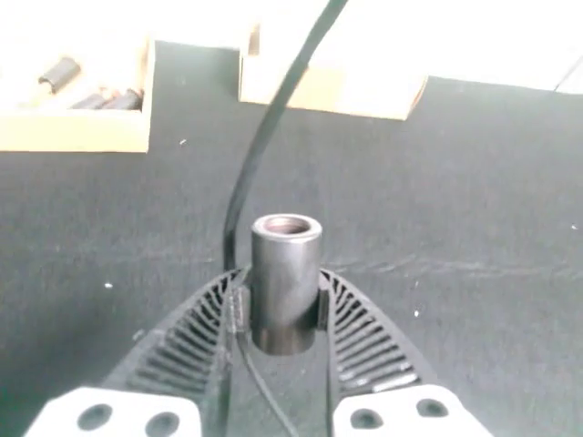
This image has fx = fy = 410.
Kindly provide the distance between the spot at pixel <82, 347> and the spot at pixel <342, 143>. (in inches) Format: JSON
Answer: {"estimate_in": 11.6}
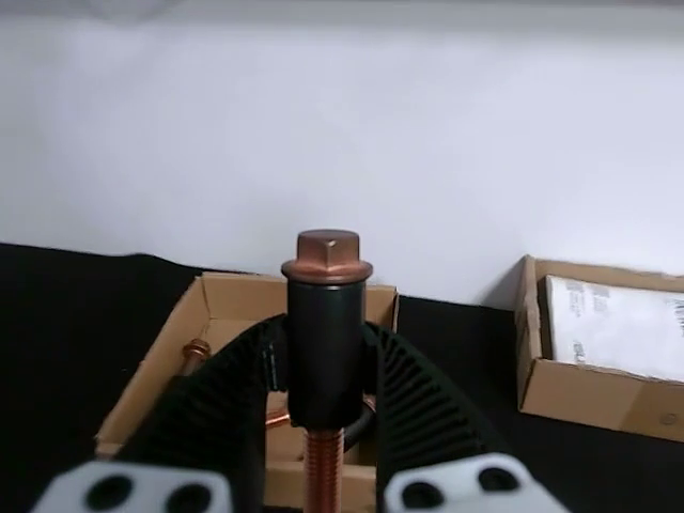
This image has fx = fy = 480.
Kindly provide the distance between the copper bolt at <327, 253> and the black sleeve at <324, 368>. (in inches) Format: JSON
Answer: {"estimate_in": 1.1}
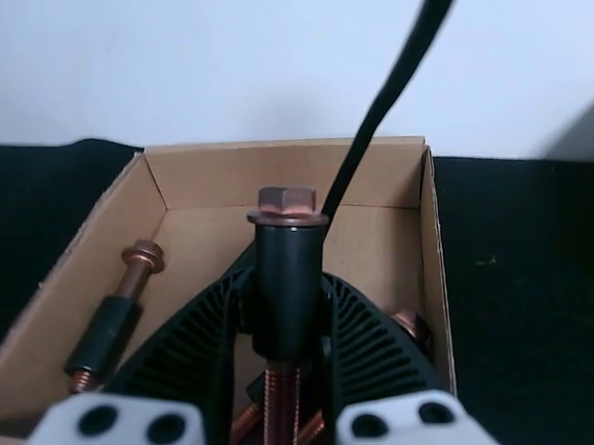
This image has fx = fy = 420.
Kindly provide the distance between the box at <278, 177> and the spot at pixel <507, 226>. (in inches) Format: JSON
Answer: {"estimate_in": 4.8}
